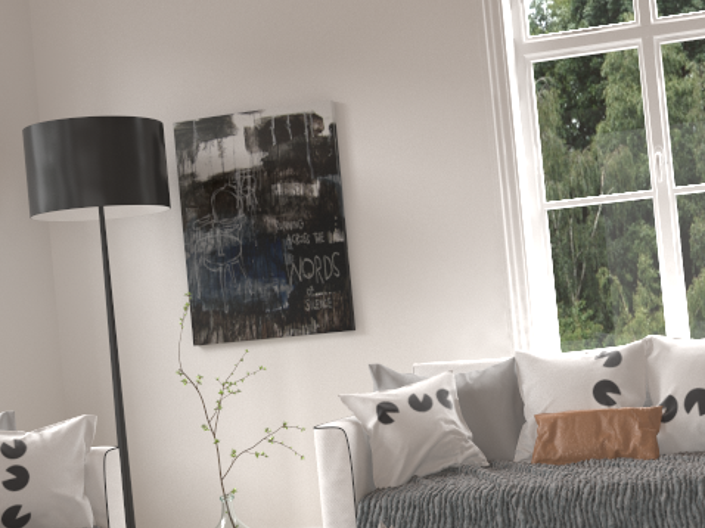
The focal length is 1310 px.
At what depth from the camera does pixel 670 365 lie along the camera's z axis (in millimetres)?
4091

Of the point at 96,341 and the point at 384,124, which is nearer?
the point at 384,124

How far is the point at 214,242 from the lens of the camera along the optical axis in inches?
210

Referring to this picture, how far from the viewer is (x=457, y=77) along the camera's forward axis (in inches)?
198

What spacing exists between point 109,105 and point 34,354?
41.8 inches

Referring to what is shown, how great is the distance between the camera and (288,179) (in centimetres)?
524

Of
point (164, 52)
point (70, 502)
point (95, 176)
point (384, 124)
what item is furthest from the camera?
point (164, 52)

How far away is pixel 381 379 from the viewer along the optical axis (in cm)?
428

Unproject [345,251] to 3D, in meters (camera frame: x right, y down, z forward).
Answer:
(-0.02, -0.05, 5.16)

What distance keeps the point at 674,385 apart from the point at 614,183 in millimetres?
1228

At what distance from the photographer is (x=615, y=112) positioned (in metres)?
5.03

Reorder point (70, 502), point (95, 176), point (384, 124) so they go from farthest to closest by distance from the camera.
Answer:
point (384, 124) → point (95, 176) → point (70, 502)

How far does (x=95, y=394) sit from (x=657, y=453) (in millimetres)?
2592

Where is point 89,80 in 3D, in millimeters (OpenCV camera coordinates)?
(-1077, -759, 5593)

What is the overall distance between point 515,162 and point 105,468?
1.95 meters

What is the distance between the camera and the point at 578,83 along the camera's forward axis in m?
5.08

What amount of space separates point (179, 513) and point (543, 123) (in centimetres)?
216

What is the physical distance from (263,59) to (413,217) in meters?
0.90

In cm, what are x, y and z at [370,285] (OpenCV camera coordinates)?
(7, 8, 515)

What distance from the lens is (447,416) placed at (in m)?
4.13

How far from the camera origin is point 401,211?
5.11 metres

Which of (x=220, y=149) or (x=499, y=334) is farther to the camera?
(x=220, y=149)

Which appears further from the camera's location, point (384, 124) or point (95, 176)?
point (384, 124)
